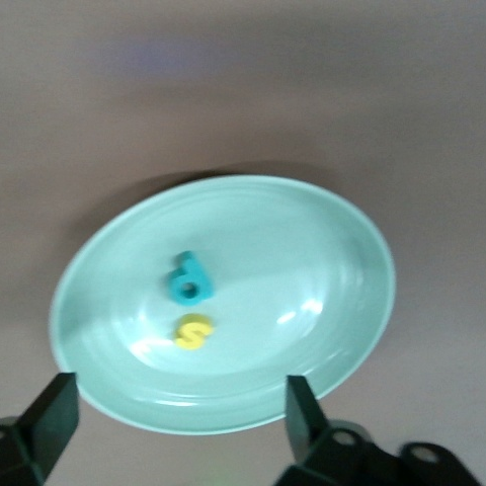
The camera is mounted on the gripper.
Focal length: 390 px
**Find the left/right offset of the blue plate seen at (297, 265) relative to the tips of the gripper. Measure in millimetres. A rough figure will do. Count right as positive.**
63

**Along the approach axis only, how far from the fingertips to the blue plate? Measure in millimetres. A rough figure will do.**
75

**in gripper frame, up/down to the blue plate? Measure in millimetres. A rough figure will do. Count up as positive.**
39

